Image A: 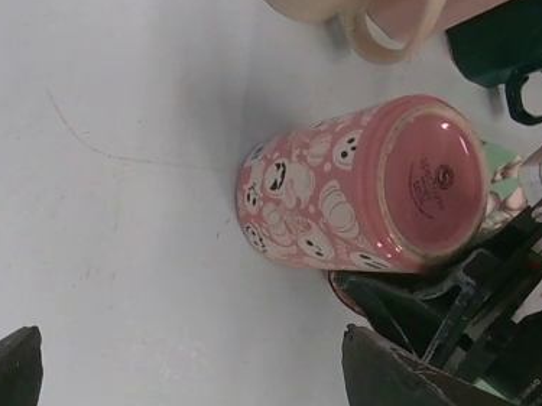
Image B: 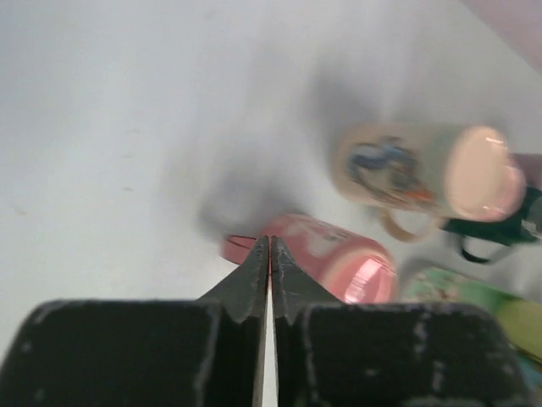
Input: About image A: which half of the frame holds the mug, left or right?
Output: right
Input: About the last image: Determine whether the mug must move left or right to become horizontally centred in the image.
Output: left
